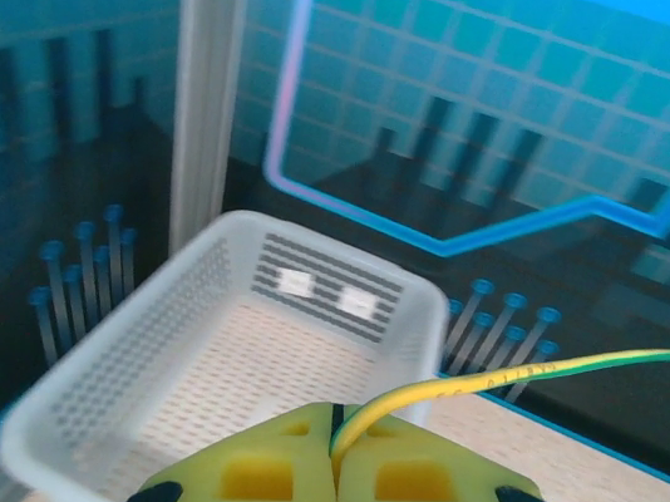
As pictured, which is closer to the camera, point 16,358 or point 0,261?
point 0,261

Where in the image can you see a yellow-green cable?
[494,379]

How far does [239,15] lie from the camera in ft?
1.533

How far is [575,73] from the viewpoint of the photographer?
398 mm

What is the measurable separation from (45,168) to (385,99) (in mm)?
296

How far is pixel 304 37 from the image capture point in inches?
18.10

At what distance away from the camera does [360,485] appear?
0.064 m

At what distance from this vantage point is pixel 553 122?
0.422 metres

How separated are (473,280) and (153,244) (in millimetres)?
360

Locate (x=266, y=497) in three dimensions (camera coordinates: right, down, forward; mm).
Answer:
(-10, 37, 72)

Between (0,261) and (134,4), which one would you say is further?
(134,4)

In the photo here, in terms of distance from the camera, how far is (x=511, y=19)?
0.395 meters

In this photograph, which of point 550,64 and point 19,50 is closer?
point 19,50

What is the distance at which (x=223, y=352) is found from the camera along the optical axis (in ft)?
1.710

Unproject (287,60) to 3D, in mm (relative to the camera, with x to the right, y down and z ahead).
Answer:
(-46, -186, 477)

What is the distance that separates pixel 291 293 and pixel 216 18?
30.0 centimetres

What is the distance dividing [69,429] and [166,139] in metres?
0.285

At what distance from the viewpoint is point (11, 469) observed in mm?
290
